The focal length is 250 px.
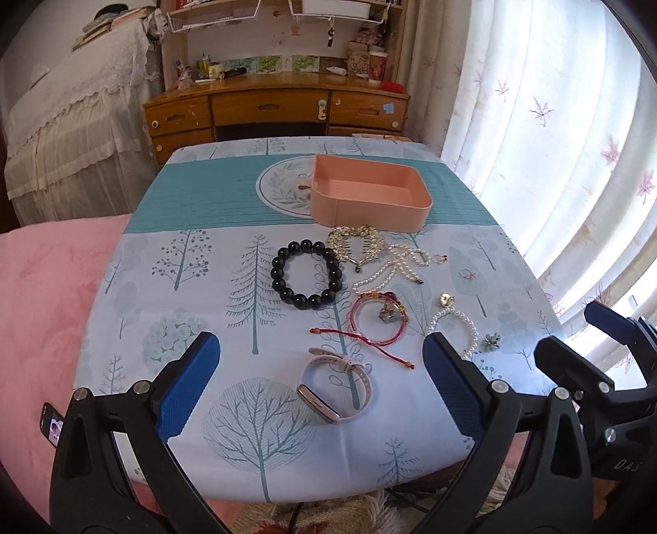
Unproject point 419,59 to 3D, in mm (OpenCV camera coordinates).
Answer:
(471, -967, 872)

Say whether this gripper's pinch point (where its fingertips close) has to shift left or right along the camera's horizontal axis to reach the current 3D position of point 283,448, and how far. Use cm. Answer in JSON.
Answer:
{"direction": "left", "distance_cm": 3.5}

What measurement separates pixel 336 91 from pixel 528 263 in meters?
0.998

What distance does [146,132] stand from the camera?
3.418ft

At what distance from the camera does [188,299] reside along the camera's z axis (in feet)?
0.932

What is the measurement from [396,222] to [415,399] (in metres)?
0.257

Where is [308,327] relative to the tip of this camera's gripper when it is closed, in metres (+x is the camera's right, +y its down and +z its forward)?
(-0.015, 0.041, 0.143)

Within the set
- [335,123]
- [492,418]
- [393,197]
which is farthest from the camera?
[335,123]

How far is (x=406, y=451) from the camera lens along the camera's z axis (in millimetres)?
181

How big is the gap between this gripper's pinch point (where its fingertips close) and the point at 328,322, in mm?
154

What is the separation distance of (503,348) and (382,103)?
3.674 ft

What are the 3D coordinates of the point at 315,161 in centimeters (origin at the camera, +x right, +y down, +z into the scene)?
(-1.2, -17.2, 42.4)

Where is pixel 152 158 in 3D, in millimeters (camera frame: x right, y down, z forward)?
(-997, -592, 1158)

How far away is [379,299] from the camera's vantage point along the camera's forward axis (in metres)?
0.303

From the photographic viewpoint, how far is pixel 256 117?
1.015 m

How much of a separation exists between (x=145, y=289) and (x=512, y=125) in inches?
33.94

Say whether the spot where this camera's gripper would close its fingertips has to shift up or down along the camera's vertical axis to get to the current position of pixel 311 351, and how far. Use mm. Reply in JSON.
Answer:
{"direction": "down", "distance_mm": 61}

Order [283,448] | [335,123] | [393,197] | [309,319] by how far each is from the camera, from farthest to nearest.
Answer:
[335,123] → [393,197] → [309,319] → [283,448]

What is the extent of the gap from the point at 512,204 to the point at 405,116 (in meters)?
0.767

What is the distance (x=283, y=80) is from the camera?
39.31 inches

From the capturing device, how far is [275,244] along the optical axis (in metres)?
0.358

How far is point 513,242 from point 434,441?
586 mm

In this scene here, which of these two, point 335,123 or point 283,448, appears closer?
point 283,448

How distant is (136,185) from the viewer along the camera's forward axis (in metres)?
1.102

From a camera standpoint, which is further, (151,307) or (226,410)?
(151,307)

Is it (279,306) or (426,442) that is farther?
(279,306)

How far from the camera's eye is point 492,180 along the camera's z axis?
0.588 metres
